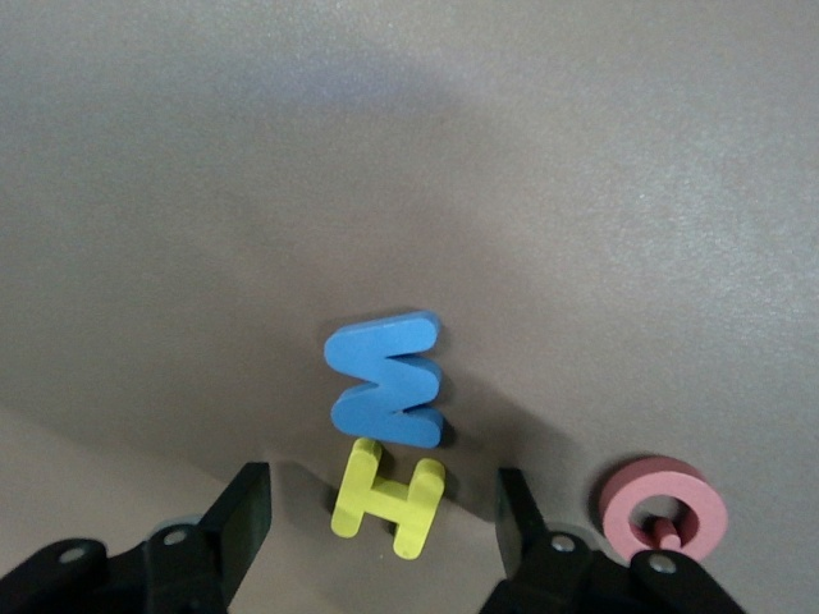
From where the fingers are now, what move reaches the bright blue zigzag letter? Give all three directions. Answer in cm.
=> 0.3 cm to the right, 3.7 cm up, 2.1 cm back
